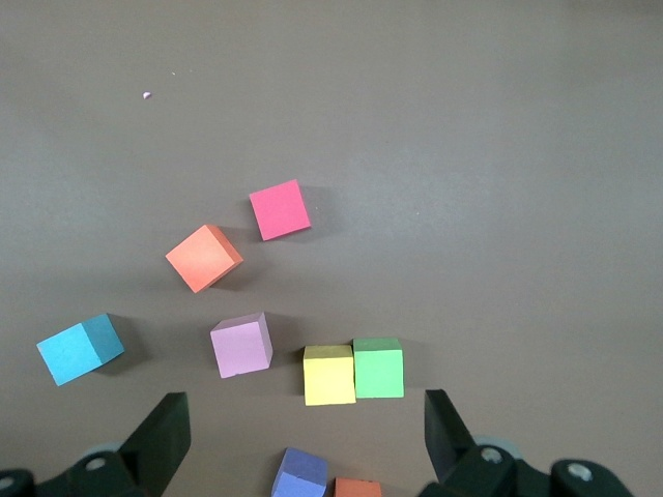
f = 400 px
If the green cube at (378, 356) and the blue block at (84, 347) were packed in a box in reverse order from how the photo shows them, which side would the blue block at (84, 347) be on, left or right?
right
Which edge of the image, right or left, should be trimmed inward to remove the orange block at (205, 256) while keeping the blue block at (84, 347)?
right
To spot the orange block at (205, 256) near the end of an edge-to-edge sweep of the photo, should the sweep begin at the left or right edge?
right
